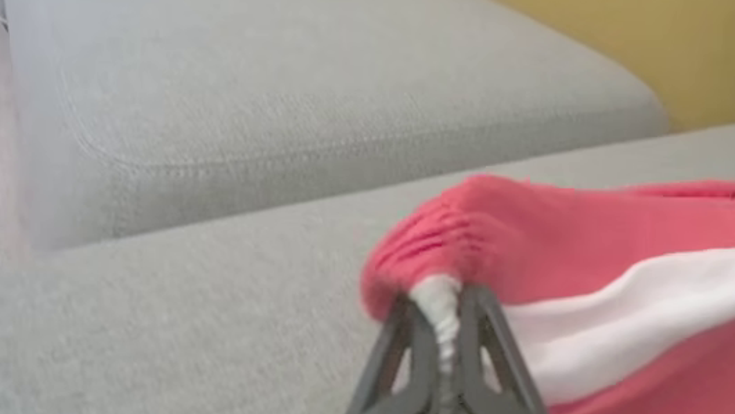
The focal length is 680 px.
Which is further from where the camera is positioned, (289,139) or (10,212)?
(10,212)

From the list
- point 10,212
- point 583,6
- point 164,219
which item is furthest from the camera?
point 10,212

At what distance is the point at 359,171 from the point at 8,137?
95.8cm

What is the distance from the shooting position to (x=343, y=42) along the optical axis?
2.018ft

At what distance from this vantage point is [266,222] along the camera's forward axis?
0.323 metres

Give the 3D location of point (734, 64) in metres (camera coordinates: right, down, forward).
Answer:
(0.364, -0.143, 0.646)

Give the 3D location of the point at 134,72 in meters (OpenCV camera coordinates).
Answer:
(-0.179, -0.104, 0.558)

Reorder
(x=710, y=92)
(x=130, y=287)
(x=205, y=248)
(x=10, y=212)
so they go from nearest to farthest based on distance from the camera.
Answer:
(x=130, y=287) < (x=205, y=248) < (x=710, y=92) < (x=10, y=212)

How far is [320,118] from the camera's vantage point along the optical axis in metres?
0.516

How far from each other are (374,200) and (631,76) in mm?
456

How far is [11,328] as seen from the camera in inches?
9.70

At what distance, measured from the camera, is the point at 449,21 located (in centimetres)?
72.6

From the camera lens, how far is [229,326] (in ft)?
0.799

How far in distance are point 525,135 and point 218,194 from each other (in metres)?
0.259

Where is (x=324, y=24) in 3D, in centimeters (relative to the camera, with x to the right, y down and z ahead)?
(-3.8, -16.9, 64.9)

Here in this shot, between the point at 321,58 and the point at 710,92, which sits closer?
the point at 321,58

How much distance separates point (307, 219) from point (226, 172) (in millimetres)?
166

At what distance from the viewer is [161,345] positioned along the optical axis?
0.234 meters

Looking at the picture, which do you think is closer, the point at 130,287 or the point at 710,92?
the point at 130,287

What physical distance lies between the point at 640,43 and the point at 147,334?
25.97 inches

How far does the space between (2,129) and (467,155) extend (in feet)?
3.368

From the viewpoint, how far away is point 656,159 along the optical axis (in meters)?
0.415

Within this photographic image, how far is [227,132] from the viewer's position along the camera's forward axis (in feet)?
1.607
